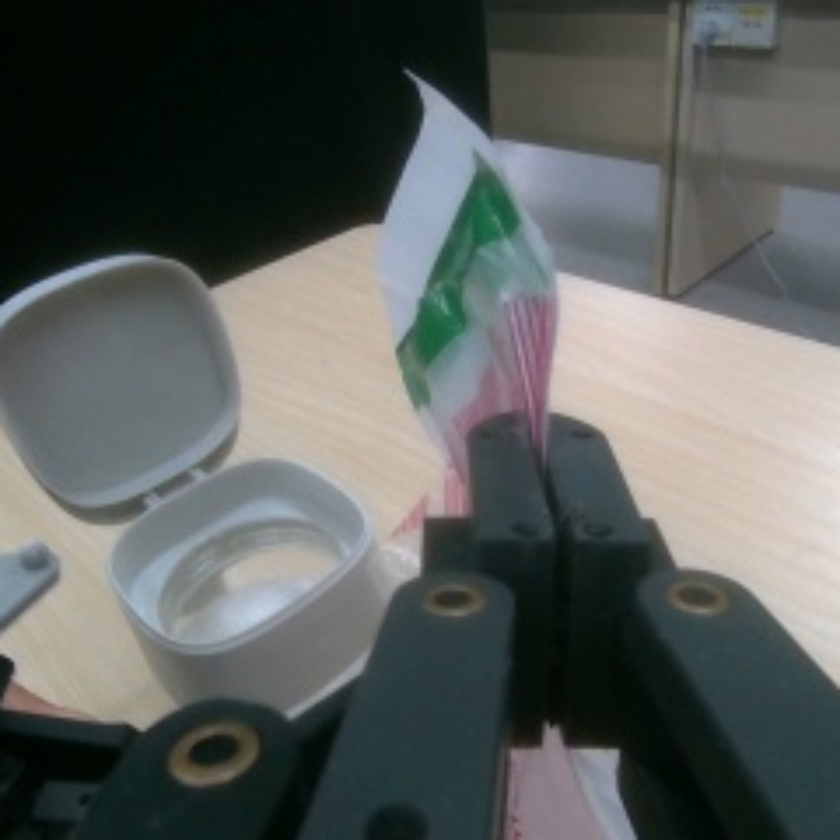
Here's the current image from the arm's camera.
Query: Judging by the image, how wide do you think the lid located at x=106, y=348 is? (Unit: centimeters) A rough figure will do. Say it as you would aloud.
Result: seven centimetres
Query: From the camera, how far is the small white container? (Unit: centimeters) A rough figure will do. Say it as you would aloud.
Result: twenty-seven centimetres
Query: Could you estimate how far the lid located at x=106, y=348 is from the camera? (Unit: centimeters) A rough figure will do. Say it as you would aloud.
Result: twenty-four centimetres
